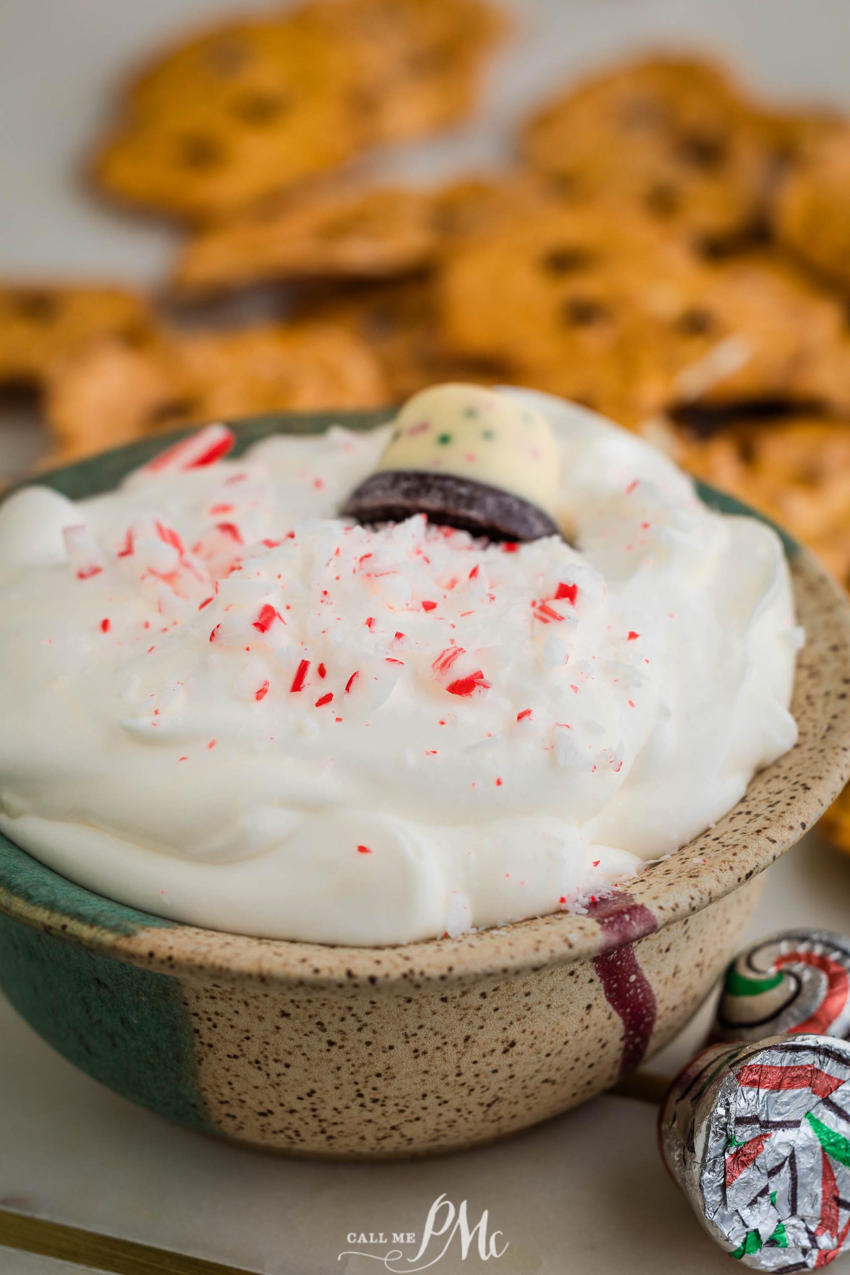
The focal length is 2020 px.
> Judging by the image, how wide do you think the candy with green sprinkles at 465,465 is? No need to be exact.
22 mm.
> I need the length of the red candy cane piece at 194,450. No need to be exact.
14 mm.
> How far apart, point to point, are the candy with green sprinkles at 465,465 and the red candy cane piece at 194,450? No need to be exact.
45 mm.
